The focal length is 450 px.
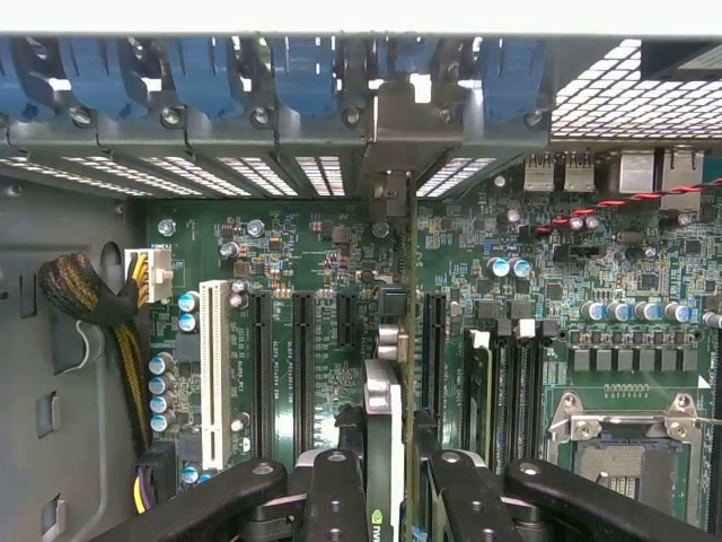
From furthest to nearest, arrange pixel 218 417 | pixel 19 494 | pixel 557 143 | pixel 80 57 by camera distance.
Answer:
pixel 218 417 > pixel 557 143 > pixel 19 494 > pixel 80 57

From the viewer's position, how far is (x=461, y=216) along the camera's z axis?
21.0 centimetres

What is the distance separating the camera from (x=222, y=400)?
0.668 feet

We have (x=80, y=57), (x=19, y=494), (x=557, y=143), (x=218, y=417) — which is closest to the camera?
(x=80, y=57)

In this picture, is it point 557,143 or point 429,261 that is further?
point 429,261

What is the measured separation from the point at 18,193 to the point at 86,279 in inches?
1.31

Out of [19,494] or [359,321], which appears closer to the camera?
[19,494]

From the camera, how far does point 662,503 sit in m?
0.22

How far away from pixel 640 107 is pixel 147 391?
22.7 centimetres

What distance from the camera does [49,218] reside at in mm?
153

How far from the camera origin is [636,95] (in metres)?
0.12

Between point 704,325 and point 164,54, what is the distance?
252mm

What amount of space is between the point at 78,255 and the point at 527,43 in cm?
14.6

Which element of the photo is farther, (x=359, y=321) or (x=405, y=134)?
(x=359, y=321)

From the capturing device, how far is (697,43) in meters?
0.07

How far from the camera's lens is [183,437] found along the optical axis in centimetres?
21.2

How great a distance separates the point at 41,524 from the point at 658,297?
272 millimetres

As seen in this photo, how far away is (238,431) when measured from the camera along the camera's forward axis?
0.21m

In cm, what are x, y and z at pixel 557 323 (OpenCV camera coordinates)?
(9.5, 2.3, 21.3)

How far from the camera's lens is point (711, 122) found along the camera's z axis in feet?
0.49

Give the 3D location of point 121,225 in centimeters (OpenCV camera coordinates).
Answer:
(-10.8, -2.3, 20.0)

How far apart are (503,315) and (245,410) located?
0.433 feet

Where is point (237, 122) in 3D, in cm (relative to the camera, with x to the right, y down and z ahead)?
(-2.8, -3.5, 10.0)
